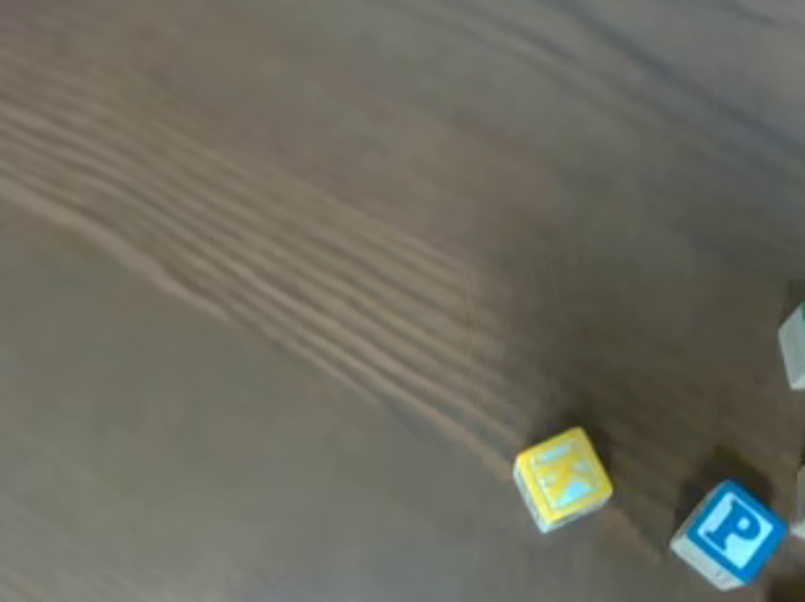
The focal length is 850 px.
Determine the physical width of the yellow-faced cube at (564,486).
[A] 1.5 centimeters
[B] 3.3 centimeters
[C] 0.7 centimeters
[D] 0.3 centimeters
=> [B] 3.3 centimeters
